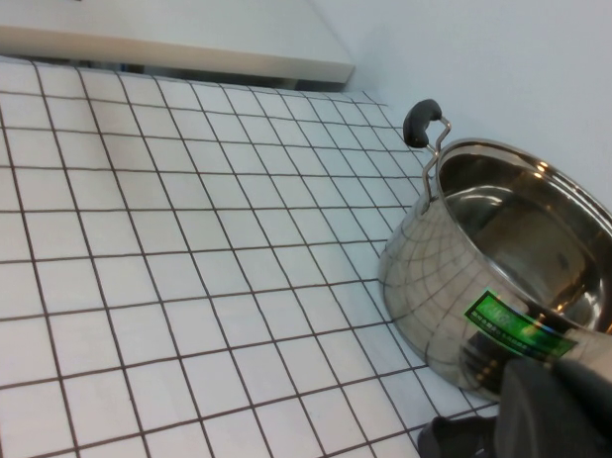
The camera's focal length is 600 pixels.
Euclidean distance the spot at pixel (330, 247) to the green label at (517, 323) ... 20.0 cm
Euclidean distance the spot at pixel (312, 299) to the spot at pixel (355, 17) ... 55.2 cm
Euclidean distance the spot at pixel (304, 101) to the spot at pixel (417, 6) ... 20.5 cm
Euclidean distance the spot at pixel (124, 82) to the spot at pixel (584, 346) ... 50.9 cm
the green label at (517, 323) depth value ... 45.9 cm
camera range to the spot at pixel (304, 101) ... 77.9 cm
farther from camera (the spot at pixel (312, 299) vs the spot at pixel (417, 6)) ... the spot at pixel (417, 6)
the spot at pixel (330, 247) z distance from camera ... 59.4 cm
